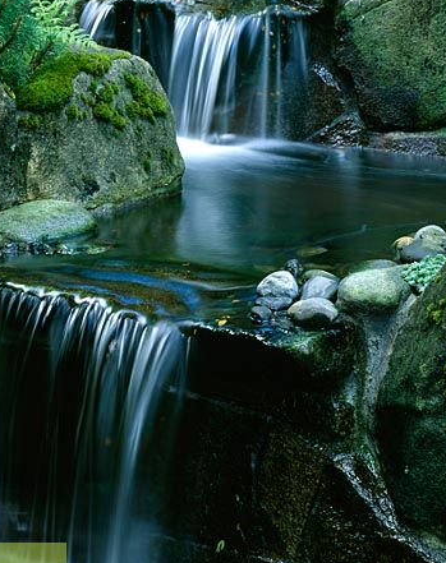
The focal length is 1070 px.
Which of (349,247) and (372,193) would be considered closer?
(349,247)

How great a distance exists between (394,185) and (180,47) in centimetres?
271

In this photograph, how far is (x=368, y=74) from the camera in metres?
8.95

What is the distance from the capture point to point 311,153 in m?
8.65

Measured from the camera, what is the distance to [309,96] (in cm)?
912

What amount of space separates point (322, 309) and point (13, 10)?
2.89m

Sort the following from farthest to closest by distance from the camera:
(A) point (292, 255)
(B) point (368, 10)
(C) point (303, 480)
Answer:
(B) point (368, 10) → (A) point (292, 255) → (C) point (303, 480)

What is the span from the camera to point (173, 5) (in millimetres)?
9375

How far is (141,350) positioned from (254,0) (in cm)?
600

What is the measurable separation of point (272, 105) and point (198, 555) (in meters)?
5.45

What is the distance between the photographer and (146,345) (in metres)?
4.35

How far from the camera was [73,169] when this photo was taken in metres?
6.30

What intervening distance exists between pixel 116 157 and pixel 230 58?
9.11ft

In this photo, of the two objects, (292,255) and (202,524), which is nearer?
(202,524)

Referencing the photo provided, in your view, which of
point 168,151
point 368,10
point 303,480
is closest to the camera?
point 303,480

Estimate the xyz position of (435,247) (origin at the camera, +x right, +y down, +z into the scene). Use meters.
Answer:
(0.91, -0.15, 4.70)

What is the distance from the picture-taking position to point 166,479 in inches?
172

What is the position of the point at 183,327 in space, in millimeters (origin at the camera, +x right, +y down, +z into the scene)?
(-158, 184, 4280)

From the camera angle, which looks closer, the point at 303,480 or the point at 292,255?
the point at 303,480

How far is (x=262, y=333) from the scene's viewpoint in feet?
13.6

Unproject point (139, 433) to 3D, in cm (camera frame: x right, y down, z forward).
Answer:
(-34, 63, 440)

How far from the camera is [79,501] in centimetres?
460

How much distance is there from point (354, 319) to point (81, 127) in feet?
8.79
